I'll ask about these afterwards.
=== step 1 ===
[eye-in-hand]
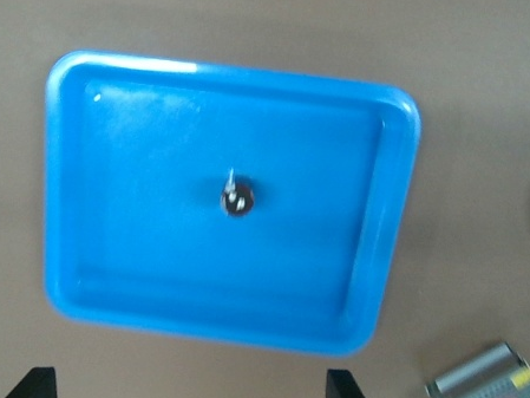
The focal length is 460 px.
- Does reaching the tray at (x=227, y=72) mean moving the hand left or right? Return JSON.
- {"answer": "right"}
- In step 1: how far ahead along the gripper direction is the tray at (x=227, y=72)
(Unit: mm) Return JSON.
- {"answer_mm": 247}
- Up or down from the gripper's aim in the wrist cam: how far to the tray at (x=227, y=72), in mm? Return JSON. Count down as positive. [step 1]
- {"down_mm": -170}
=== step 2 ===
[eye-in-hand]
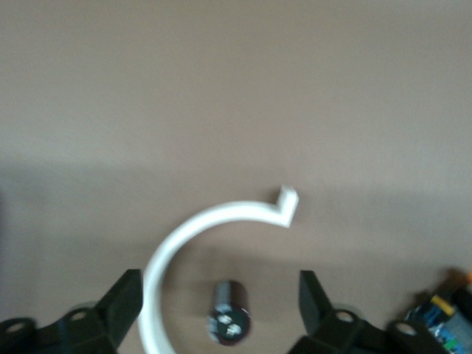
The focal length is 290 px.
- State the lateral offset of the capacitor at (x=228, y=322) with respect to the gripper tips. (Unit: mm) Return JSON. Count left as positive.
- {"left_mm": -4}
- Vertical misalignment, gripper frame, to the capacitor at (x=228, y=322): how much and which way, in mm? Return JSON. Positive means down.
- {"down_mm": 32}
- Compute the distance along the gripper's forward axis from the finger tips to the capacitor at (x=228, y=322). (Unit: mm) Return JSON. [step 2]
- {"answer_mm": 18}
